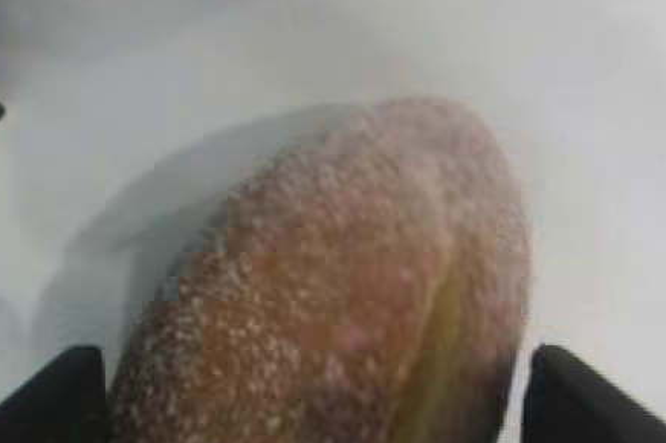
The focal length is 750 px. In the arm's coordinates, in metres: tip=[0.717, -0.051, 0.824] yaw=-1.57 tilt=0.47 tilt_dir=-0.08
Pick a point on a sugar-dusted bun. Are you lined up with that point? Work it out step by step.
Sugar-dusted bun: pixel (309, 394)
Going straight down, the gripper lands at: (316, 401)
Offset right in the picture ≈ -0.002 m
Offset up in the picture ≈ 0.002 m
Picture right, in the arm's axes = (cos(yaw), sin(yaw)) = (cos(-1.57), sin(-1.57)) = (0.001, -1.000)
Picture up, in the arm's axes = (-sin(yaw), cos(yaw)) = (1.000, 0.001)
Move = offset right × picture right + offset up × picture up = -0.002 × (0.001, -1.000) + 0.002 × (1.000, 0.001) = (0.002, 0.002) m
Target = tip + move = (0.717, -0.051) + (0.002, 0.002) = (0.719, -0.049) m
Length of the move = √(0.002² + 0.002²) = 0.003 m
Lined up (within 0.02 m)? 0.003 < 0.02, so yes
